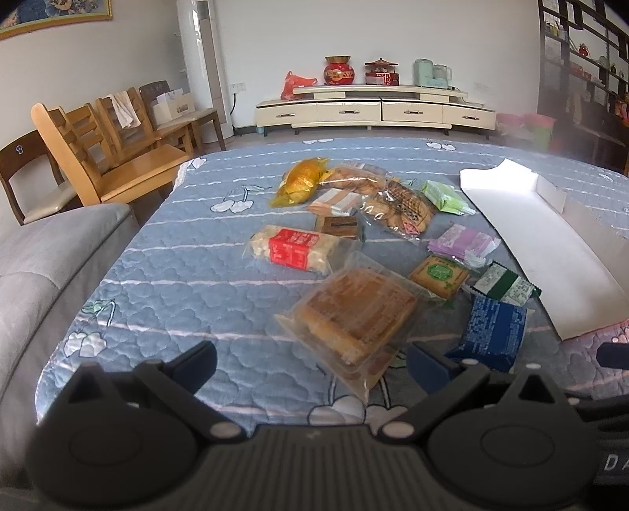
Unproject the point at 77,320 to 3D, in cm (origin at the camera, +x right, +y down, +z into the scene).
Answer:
(-26.7, 4.7, 25.0)

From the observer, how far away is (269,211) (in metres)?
0.38

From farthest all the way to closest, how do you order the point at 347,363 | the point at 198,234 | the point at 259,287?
the point at 198,234
the point at 259,287
the point at 347,363

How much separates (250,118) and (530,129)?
2.83m

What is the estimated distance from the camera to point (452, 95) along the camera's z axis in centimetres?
207.3

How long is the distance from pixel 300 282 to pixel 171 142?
1.83m

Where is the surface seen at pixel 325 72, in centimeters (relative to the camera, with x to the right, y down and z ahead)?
(9.5, -183.0, 216.1)

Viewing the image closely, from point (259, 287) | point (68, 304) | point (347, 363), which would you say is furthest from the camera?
point (68, 304)

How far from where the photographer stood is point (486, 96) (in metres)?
2.12

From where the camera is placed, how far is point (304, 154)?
0.54 metres

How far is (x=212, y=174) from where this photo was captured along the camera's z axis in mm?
516

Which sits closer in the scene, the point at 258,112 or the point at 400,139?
the point at 400,139

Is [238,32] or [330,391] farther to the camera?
[238,32]

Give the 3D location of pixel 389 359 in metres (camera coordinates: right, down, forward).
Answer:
(0.050, 0.054, 0.188)

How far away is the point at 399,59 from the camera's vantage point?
81.22 inches

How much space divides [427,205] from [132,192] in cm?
88.2

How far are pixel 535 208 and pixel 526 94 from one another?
3043 mm

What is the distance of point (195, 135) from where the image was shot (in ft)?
5.87

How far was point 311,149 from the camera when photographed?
1.842ft

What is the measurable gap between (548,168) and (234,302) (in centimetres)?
69.4

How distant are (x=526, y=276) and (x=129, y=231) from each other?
82.2 centimetres

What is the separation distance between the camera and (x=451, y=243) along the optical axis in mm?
262

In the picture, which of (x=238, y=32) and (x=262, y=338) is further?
(x=238, y=32)
